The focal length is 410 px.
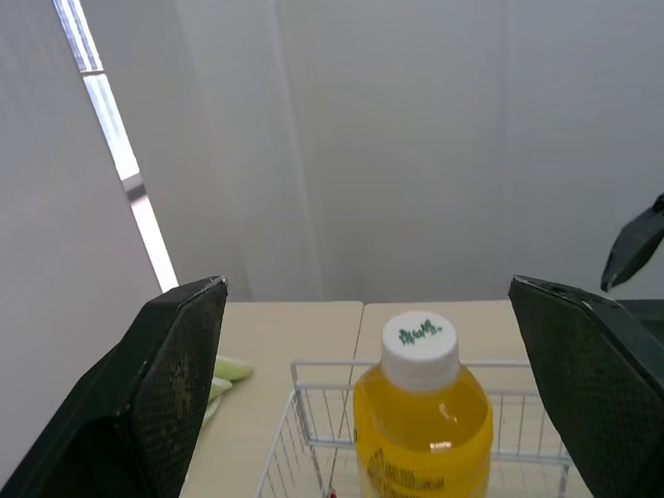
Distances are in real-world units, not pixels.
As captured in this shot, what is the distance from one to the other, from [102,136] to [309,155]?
453mm

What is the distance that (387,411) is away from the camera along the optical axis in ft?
0.527

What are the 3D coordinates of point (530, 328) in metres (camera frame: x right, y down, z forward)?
(0.044, 0.018, 0.092)

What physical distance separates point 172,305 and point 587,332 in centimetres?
7.4

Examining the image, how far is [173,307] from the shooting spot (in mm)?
73

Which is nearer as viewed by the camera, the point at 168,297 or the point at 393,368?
the point at 168,297

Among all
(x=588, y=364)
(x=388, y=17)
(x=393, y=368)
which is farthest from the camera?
(x=388, y=17)

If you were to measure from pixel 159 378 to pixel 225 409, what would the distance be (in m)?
0.519

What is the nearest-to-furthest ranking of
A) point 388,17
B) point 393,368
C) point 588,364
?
1. point 588,364
2. point 393,368
3. point 388,17

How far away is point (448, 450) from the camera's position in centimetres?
15.2

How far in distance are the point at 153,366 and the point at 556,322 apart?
7.4 cm

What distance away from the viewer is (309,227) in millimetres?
1143

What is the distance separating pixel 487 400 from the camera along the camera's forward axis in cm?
16.4

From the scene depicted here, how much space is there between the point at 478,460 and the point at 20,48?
801mm

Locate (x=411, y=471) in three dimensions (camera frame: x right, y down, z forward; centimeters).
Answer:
(2.9, 8.6, 15.6)

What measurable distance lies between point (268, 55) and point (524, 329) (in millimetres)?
931

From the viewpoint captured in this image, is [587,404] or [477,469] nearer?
[587,404]

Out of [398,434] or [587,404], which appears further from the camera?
[398,434]

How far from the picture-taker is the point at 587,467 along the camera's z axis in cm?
7.2

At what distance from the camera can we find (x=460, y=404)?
0.156 metres

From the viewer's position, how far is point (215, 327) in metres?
0.091

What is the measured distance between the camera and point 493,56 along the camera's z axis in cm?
87.1

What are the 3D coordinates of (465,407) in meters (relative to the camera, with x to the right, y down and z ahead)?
(0.050, 0.061, 0.156)
